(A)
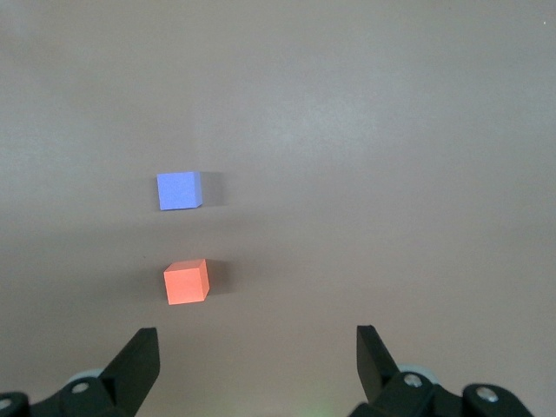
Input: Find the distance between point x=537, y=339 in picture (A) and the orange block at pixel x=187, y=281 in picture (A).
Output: Roughly 72.1 cm
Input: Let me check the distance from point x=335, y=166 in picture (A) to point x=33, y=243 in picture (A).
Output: Roughly 58.3 cm
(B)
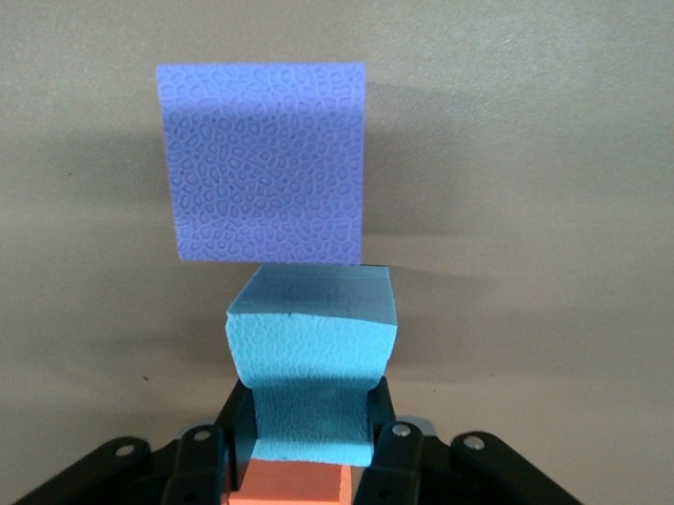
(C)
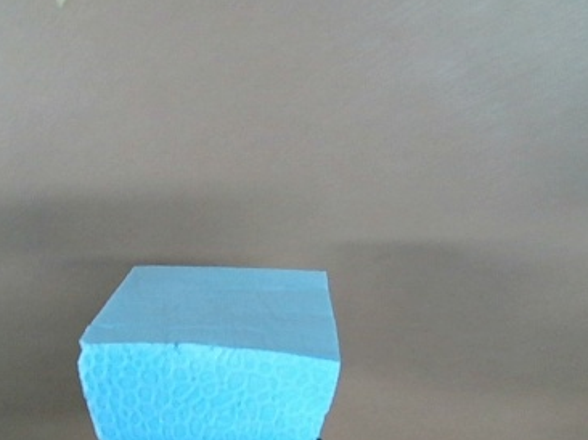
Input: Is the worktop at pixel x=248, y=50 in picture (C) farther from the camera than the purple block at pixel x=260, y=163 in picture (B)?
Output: Yes
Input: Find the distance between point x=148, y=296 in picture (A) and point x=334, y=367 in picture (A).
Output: Roughly 39.9 cm
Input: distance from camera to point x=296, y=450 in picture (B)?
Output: Roughly 14.6 cm
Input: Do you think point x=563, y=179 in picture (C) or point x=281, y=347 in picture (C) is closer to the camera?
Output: Point x=281, y=347 in picture (C)
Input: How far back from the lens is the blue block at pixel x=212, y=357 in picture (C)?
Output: Roughly 13.4 cm
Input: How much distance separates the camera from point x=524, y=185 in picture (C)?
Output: Roughly 29.1 cm
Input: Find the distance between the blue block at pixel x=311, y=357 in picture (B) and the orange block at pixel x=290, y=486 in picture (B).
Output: Roughly 8.5 cm
